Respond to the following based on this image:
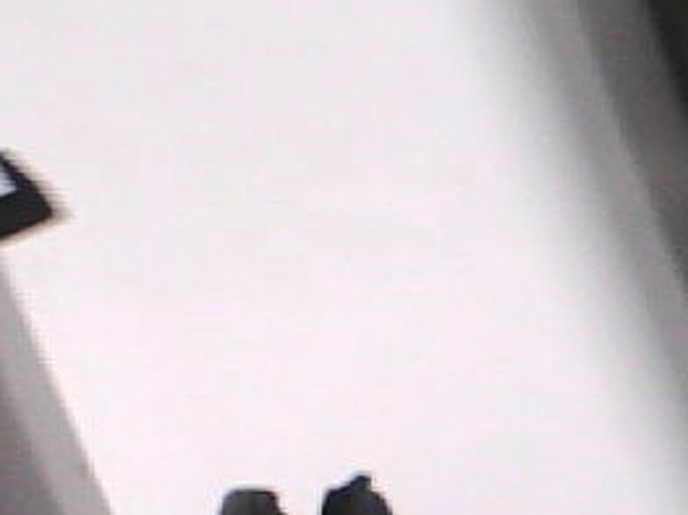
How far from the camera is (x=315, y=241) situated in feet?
2.003

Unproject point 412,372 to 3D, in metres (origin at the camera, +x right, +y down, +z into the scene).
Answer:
(0.032, 0.055, 0.617)

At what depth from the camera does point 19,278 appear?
0.604 m

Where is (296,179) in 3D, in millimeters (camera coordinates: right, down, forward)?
(-22, -37, 608)

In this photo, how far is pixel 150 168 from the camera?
1.983 ft

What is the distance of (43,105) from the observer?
23.59 inches

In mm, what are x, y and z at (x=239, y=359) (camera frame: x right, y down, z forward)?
(-50, 48, 612)

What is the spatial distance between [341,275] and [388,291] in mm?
24

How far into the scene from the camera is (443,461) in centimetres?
62.1

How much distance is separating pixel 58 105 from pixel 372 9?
154 mm

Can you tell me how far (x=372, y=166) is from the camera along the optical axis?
608 mm

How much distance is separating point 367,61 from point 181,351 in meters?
0.163

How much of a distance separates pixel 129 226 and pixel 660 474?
0.916 feet

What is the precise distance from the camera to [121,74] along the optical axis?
0.600 meters

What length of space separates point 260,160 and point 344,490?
50.2cm

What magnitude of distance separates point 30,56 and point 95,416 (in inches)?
6.79

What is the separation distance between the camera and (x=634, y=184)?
614 mm

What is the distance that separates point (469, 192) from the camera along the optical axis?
0.610 m
